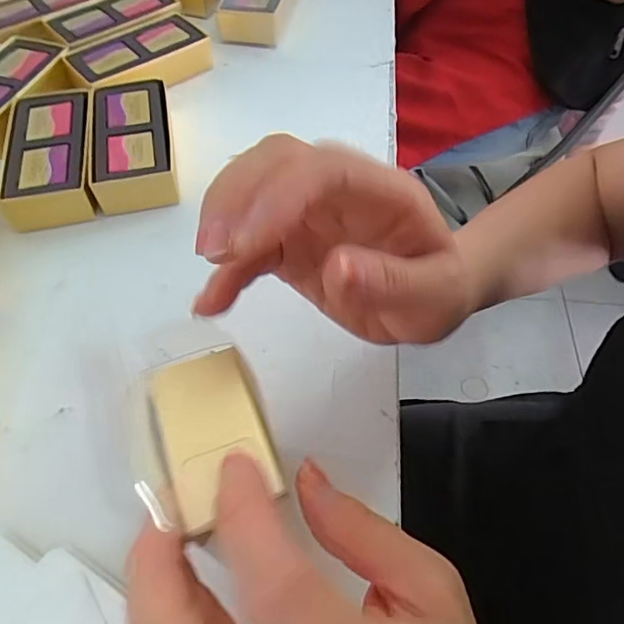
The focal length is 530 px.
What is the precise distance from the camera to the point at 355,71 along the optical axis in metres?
0.475

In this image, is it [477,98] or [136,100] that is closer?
[136,100]

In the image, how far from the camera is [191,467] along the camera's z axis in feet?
0.557

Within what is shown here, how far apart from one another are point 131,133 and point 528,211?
0.922 feet

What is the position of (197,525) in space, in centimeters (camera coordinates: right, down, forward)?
(-3.3, 6.1, 16.0)

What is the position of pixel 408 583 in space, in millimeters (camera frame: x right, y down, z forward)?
(30, 83, 171)

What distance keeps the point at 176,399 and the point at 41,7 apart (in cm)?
48.4

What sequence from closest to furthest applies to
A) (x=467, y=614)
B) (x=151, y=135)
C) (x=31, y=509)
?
(x=467, y=614) < (x=31, y=509) < (x=151, y=135)

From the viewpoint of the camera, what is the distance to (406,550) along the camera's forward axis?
0.178 meters

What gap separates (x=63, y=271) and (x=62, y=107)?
14.1 centimetres

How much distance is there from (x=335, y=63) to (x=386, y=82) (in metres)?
0.050

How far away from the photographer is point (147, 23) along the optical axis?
18.31 inches

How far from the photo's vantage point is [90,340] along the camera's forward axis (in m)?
0.327

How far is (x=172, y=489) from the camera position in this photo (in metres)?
0.165

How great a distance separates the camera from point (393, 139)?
1.396ft

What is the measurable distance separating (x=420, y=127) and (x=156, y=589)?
2.448 ft

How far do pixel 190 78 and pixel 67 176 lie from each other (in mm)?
169

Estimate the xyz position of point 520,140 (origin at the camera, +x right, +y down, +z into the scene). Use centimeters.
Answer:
(33.2, -27.5, 83.6)

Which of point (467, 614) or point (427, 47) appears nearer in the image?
point (467, 614)

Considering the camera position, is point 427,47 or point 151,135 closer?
point 151,135

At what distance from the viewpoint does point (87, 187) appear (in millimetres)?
356

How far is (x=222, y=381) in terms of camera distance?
185 mm

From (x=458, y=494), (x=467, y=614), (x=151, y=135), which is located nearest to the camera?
(x=467, y=614)
